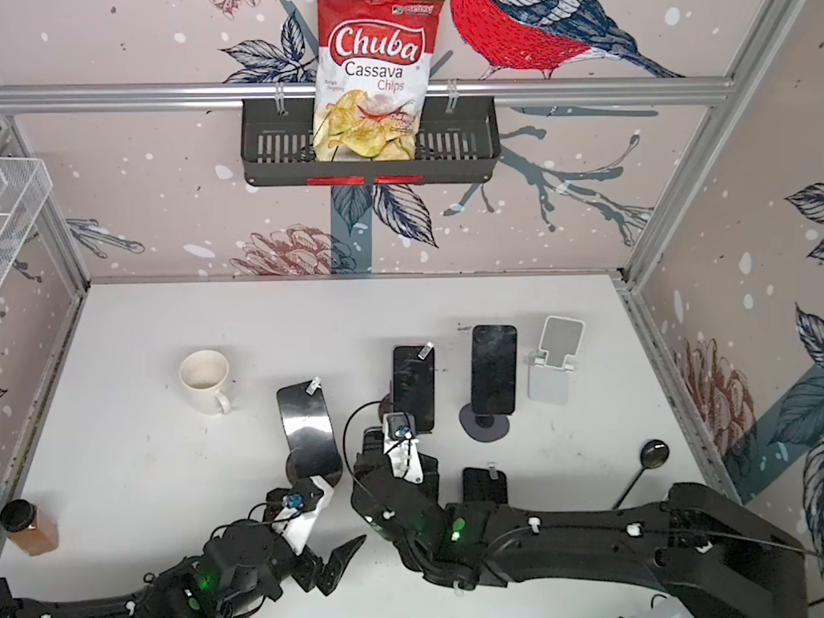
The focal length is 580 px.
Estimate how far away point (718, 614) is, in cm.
43.0
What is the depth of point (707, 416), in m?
1.052
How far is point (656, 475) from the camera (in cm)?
94.3
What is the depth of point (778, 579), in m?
0.453
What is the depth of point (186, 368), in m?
0.974
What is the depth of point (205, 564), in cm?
63.0
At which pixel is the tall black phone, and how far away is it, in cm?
(494, 379), 94.3 cm
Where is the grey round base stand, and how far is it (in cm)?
(486, 427), 100.1 cm
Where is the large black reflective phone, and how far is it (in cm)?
(304, 412), 87.6 cm
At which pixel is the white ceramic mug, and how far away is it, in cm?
(204, 372), 100.2 cm
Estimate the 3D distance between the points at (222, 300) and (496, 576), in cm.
82.2
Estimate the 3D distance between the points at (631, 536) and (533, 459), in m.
0.490
